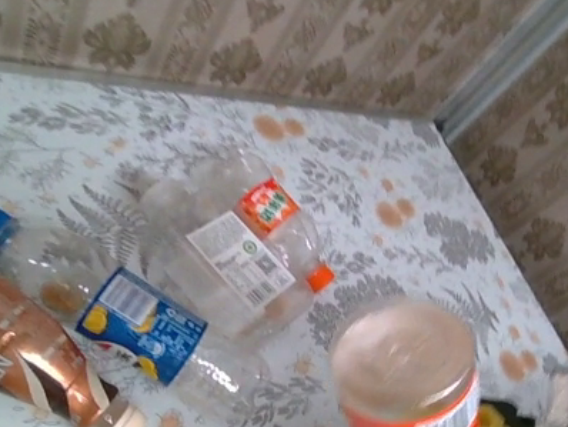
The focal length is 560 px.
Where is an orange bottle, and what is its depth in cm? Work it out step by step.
Pixel: (408, 412)
Opposite edges: (340, 403), (478, 403)
Span in the image = 478 − 340 = 138 px
Real span ≈ 5.4 cm
Distance from the camera = focal length × real span ÷ span in the image = 560 × 5.4 ÷ 138 = 21.9 cm
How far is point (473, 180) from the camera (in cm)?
93.3
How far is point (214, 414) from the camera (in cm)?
44.0
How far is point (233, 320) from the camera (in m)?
0.434
